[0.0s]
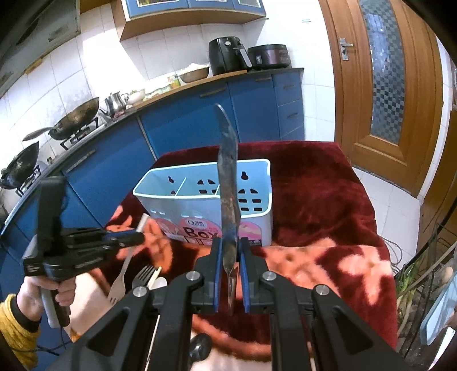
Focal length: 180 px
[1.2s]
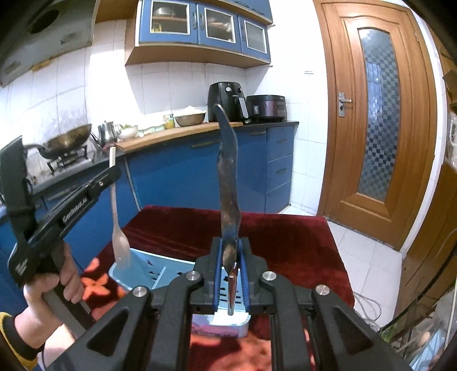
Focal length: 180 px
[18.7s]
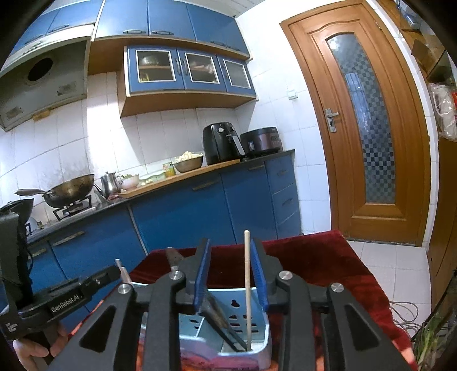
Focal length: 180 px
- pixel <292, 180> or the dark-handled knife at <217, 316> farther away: Pixel <292, 180>.
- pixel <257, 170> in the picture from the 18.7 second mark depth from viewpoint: 1072 mm.
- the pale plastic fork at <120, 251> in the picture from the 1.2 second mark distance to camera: 193 mm.
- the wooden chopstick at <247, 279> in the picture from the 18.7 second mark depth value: 159 mm.
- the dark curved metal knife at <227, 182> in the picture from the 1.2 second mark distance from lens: 97 mm.
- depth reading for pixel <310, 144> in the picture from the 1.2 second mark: 1254 mm.
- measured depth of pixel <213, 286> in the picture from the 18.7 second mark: 323 mm.
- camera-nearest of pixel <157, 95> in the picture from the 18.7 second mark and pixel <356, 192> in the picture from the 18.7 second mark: Pixel <157, 95> in the picture from the 18.7 second mark.
